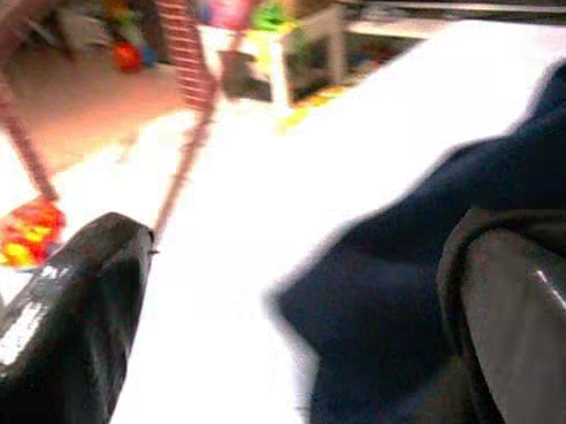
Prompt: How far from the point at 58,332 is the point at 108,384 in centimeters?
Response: Approximately 1.9 cm

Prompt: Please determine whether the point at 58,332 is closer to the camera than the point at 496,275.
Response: Yep

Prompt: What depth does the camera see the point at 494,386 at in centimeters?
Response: Approximately 8.3 cm

